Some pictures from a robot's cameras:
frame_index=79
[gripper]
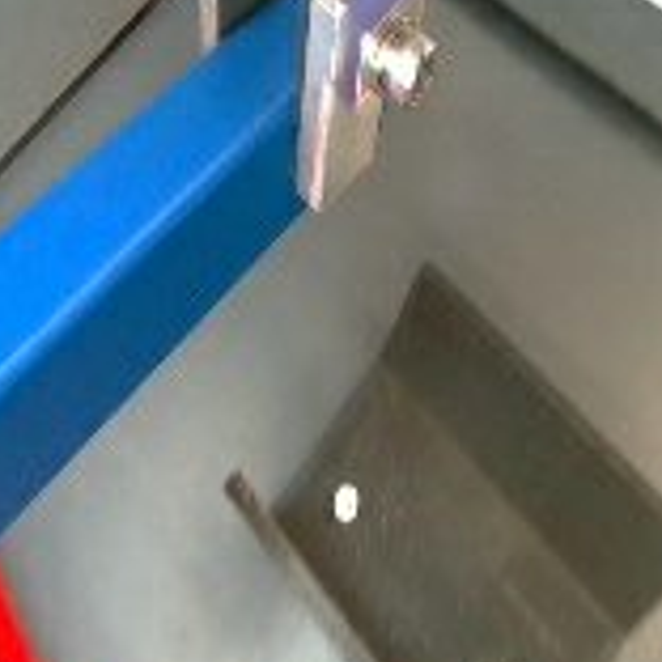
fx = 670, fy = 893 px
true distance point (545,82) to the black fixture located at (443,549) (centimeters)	18.2
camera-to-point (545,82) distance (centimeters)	34.1
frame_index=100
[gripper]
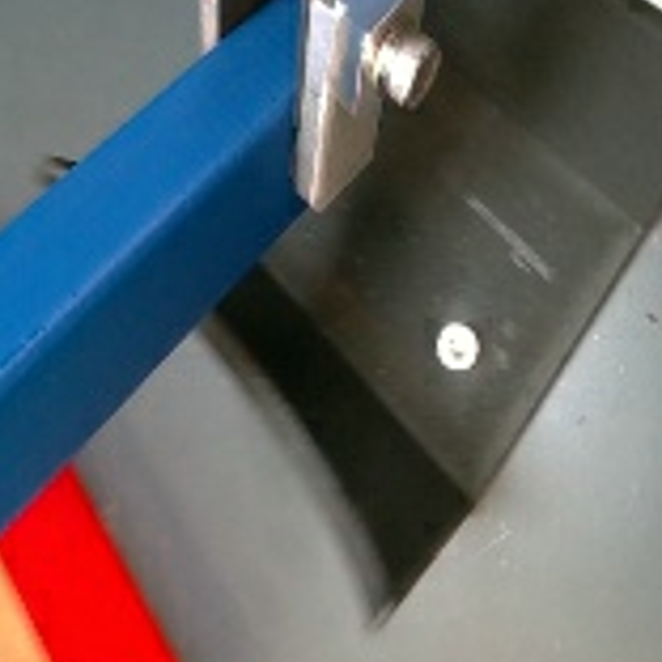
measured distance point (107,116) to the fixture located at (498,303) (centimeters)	16.1
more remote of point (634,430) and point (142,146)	point (634,430)
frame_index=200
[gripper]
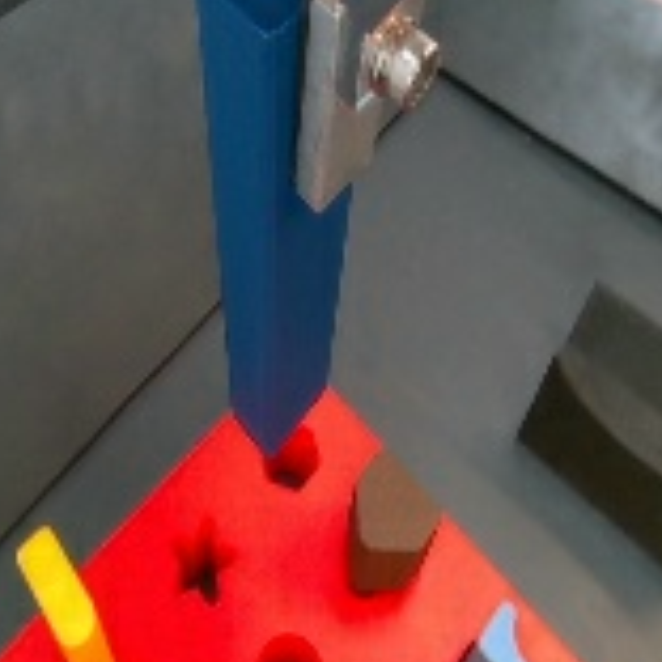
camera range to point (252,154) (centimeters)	14.0
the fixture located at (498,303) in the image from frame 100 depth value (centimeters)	19.0
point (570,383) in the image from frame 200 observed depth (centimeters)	43.1
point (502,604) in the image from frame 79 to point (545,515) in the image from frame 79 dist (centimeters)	3.0
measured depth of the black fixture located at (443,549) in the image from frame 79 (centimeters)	27.7
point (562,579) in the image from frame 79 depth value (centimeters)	27.3
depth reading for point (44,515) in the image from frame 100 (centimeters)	24.3
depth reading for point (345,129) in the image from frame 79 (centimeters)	13.2
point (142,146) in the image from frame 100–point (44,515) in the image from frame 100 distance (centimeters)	15.8
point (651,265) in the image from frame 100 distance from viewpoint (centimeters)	18.2
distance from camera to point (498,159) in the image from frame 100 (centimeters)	18.9
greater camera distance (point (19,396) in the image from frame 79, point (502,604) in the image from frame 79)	point (502,604) in the image from frame 79
